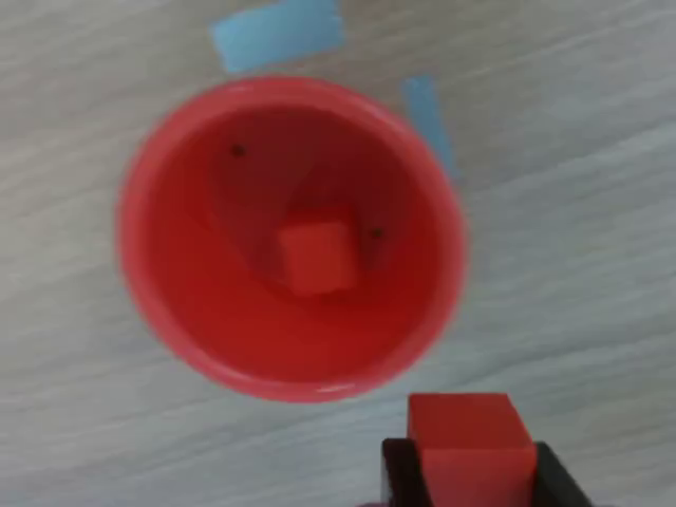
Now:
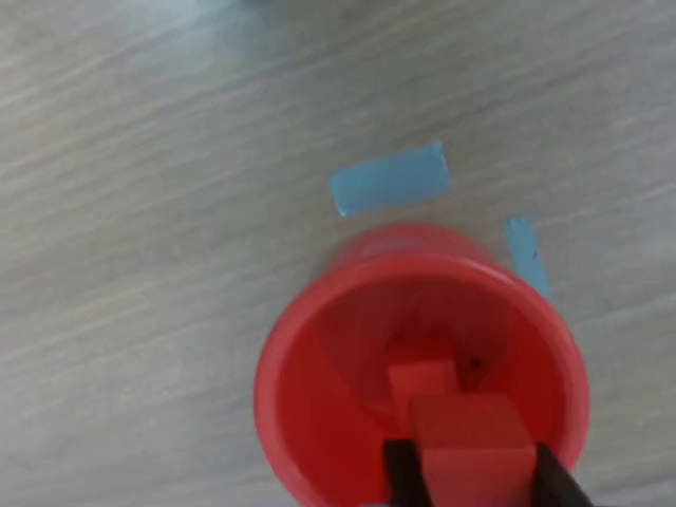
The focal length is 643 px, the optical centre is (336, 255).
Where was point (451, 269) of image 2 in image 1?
[315, 102]
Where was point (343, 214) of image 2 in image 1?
[229, 71]
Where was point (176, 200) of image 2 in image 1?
[42, 54]
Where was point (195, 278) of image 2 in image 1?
[71, 145]
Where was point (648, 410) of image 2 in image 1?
[546, 282]
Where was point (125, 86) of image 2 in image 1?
out of view
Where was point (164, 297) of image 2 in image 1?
[37, 167]
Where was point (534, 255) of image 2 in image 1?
[433, 118]
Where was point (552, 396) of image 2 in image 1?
[430, 248]
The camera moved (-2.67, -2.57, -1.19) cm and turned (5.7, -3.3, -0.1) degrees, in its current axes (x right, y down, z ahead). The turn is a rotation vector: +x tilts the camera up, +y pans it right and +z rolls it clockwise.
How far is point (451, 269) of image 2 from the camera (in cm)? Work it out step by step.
In image 1: (315, 102)
Lens distortion: small
Without the rotation = (315, 102) rotated by (-5.7, 3.3, 0.1) degrees = (352, 168)
Parallax in y = 168 - 269 = -101 px
Pixels from centre = 168 - 255 = -87 px
Depth = (focal length * move down - pixels from centre * move ahead) / parallax = (643 * (-2.57) - (-87) * (-1.19)) / (-101) = (-1652.51 - 103.53) / (-101) = -1756.04 / (-101) = 17.4 cm
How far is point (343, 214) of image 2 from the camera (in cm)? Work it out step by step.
In image 1: (229, 71)
Lens distortion: small
Without the rotation = (229, 71) rotated by (-5.7, 3.3, 0.1) degrees = (269, 140)
Parallax in x = 269 - 343 = -74 px
Pixels from centre = 269 - 336 = -67 px
Depth = (focal length * move right - pixels from centre * move ahead) / parallax = (643 * (-2.67) - (-67) * (-1.19)) / (-74) = (-1716.81 - 79.73) / (-74) = -1796.54 / (-74) = 24.3 cm
